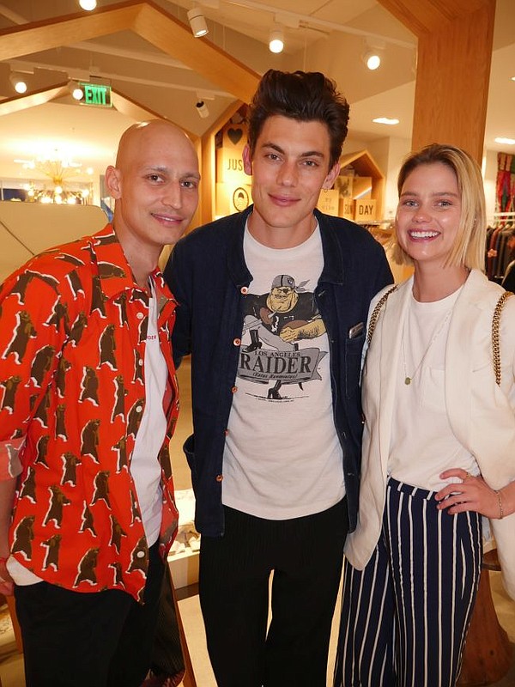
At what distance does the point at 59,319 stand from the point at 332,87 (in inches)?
45.1

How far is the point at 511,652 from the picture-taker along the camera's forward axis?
7.56 ft

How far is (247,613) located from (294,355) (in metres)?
0.88

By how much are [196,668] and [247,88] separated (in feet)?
21.9

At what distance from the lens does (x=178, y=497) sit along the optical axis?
10.6 ft

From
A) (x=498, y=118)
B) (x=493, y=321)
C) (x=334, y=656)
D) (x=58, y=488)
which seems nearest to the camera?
(x=58, y=488)

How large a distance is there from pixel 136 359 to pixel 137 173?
0.50 metres

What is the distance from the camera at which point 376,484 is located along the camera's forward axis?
1483 millimetres

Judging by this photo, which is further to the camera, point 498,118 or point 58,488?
point 498,118

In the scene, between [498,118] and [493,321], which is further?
[498,118]

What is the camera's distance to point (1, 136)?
11188 mm

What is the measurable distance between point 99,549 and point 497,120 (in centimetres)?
742

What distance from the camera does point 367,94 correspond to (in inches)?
239

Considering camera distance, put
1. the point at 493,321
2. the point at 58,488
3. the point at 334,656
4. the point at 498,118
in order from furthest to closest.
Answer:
the point at 498,118 > the point at 334,656 > the point at 493,321 > the point at 58,488

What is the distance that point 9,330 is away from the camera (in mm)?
1011

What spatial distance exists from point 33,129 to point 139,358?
11390 mm

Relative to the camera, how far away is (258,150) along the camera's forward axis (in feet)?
5.25

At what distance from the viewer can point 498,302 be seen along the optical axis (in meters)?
1.39

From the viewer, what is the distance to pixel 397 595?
1.49m

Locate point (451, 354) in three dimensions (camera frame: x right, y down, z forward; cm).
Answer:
(54, 3, 138)

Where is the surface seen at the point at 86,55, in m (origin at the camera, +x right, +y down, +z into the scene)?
(-2.63, -4.42, 7.62)

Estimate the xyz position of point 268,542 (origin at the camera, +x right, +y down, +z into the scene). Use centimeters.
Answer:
(3, 63, 158)
